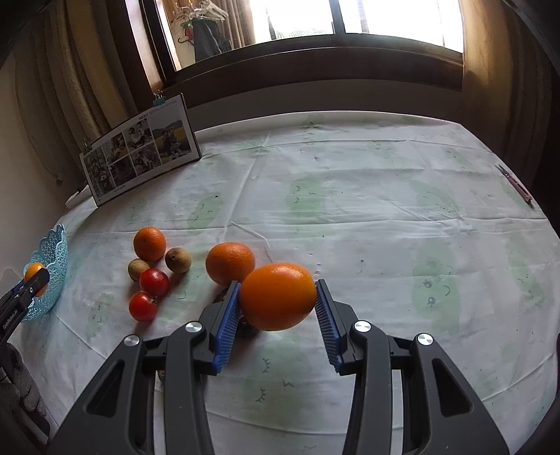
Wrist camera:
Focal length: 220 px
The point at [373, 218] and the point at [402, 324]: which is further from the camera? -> the point at [373, 218]
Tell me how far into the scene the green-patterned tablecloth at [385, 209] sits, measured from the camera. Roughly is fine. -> about 20 cm
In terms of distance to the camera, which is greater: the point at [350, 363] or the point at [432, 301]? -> the point at [432, 301]
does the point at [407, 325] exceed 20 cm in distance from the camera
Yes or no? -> no
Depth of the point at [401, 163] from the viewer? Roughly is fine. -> about 25 cm
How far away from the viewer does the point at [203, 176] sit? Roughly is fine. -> about 33 cm
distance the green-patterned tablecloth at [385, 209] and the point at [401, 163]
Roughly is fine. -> about 11 cm
